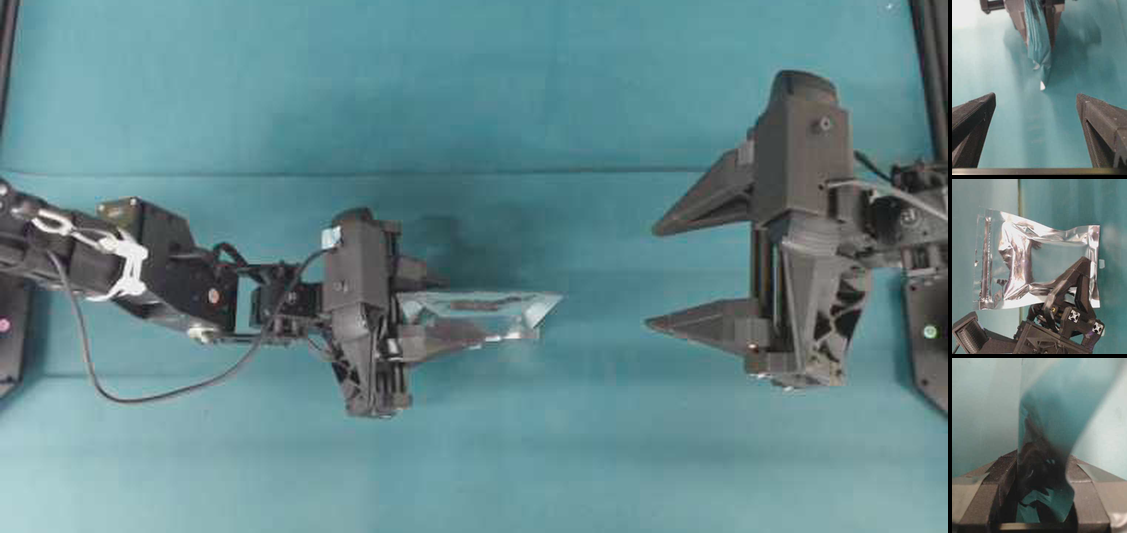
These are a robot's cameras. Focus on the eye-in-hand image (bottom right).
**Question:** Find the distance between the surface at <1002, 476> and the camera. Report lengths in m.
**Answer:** 0.093 metres

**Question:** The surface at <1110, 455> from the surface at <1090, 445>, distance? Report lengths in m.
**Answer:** 0.016 metres

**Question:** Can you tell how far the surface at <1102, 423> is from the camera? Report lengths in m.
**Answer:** 0.180 metres

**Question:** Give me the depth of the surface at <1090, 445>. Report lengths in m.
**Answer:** 0.172 metres

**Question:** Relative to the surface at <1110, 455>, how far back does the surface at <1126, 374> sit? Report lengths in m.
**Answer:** 0.035 metres

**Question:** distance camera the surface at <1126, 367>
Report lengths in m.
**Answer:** 0.210 metres

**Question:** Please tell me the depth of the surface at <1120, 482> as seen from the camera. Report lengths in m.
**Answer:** 0.082 metres

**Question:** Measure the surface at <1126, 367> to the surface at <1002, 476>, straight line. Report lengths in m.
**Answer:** 0.172 metres

